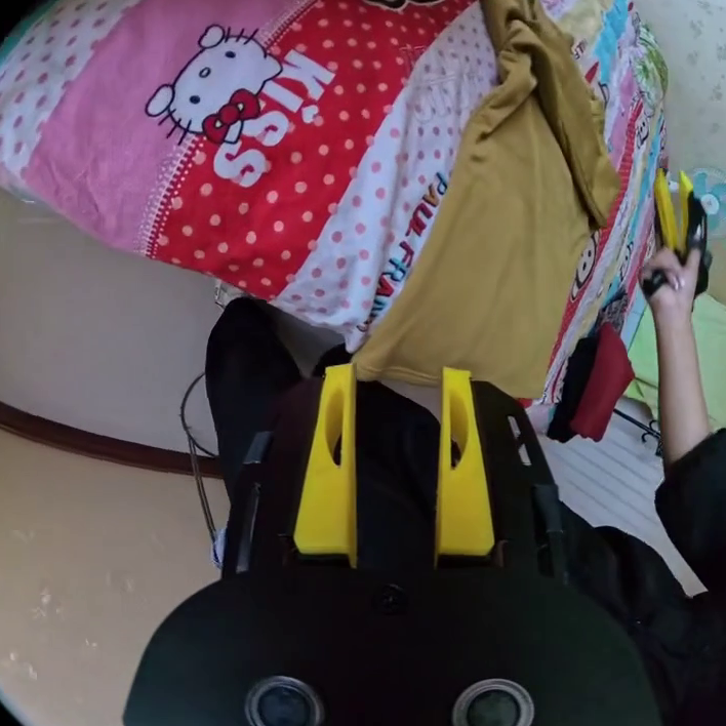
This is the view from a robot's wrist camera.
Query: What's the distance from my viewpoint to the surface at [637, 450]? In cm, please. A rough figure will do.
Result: About 164 cm
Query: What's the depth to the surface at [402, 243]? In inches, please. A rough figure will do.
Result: About 9 in
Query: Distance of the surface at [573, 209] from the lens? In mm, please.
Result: About 377 mm
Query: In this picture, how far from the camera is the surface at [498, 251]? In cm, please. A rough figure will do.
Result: About 30 cm
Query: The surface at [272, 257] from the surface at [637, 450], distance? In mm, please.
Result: About 2855 mm
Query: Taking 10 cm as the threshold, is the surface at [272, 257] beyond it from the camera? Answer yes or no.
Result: Yes
